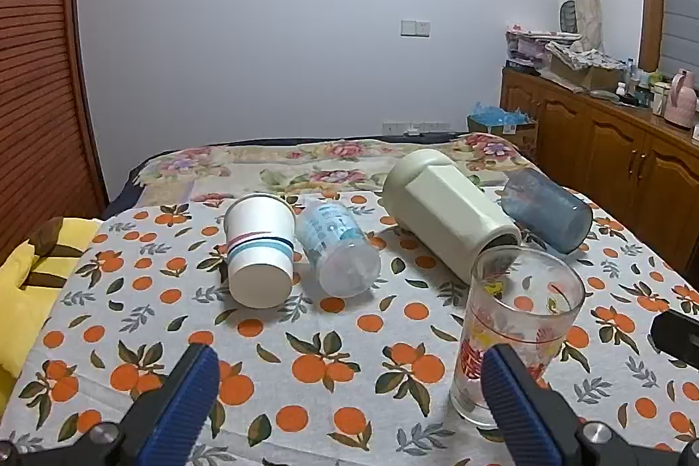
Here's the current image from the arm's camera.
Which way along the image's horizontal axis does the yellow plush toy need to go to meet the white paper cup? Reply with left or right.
Right
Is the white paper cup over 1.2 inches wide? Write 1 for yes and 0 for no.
1
